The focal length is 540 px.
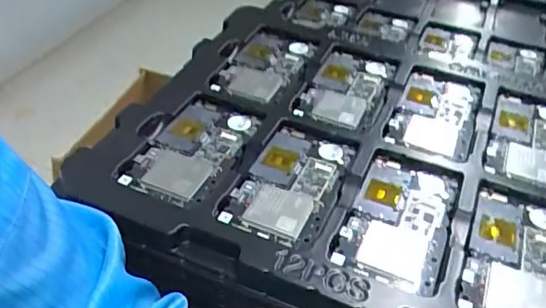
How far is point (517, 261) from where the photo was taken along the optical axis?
1.206 ft

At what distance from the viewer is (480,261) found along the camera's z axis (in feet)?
1.201

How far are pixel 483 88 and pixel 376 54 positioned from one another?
0.368ft

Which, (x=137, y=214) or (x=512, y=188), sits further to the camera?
(x=512, y=188)

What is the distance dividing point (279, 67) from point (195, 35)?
0.089 m

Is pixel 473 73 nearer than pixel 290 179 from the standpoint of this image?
No

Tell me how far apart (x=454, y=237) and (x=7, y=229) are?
0.942 ft

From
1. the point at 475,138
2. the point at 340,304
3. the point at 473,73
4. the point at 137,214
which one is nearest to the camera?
the point at 340,304

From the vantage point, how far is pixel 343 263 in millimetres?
358

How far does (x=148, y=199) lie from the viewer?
38.1 cm

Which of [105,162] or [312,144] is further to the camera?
[312,144]

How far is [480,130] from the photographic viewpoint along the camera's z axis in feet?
1.595

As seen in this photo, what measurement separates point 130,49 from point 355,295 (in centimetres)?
37.3

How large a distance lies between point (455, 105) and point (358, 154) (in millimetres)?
136

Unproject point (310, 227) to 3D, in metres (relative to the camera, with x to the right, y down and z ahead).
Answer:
(0.027, 0.053, 0.382)

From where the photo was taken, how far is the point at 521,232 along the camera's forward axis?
391mm

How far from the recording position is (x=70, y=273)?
0.961 ft

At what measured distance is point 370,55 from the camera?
57.0cm

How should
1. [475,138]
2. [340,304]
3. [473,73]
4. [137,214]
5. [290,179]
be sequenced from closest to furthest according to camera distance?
1. [340,304]
2. [137,214]
3. [290,179]
4. [475,138]
5. [473,73]

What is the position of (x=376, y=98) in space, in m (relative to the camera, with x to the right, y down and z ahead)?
(0.100, -0.054, 0.516)

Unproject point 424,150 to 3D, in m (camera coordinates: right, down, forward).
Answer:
(0.128, -0.003, 0.453)

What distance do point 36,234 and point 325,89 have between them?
12.51 inches

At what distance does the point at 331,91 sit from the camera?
52.3cm
